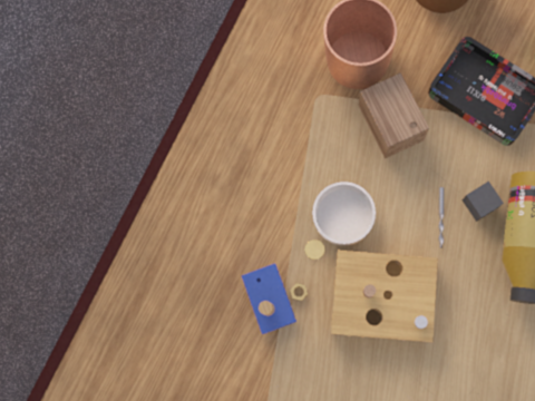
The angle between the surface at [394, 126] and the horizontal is 0°.
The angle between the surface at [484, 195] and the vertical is 90°.
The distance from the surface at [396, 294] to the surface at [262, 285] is 14 cm.
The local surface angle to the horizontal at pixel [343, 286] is 0°.
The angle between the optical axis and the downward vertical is 12°.
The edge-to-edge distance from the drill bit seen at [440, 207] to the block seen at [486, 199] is 2 cm.
